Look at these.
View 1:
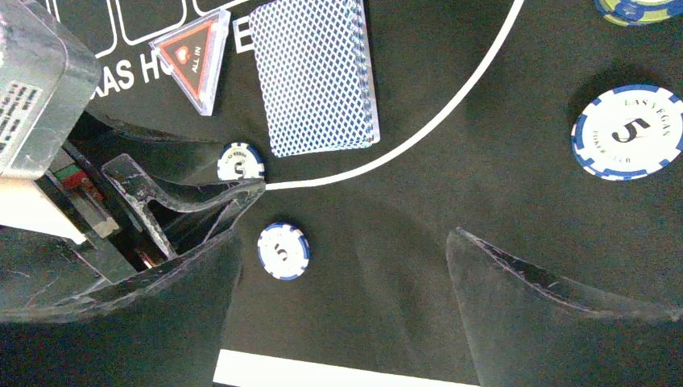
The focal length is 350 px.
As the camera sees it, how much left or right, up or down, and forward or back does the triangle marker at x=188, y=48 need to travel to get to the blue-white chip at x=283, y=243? right 2.6 inches, down 5.3 inches and back 0.1 inches
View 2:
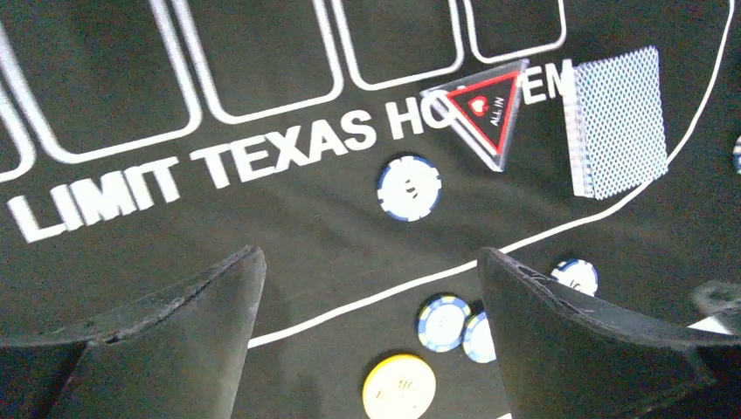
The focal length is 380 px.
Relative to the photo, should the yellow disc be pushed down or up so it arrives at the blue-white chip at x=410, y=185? up
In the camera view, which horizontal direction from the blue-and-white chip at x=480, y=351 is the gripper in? left
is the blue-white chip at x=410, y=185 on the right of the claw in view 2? yes
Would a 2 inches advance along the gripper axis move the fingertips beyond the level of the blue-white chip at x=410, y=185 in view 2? no
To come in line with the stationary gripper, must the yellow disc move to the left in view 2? yes
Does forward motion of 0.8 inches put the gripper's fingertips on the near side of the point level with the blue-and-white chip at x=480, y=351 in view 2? no
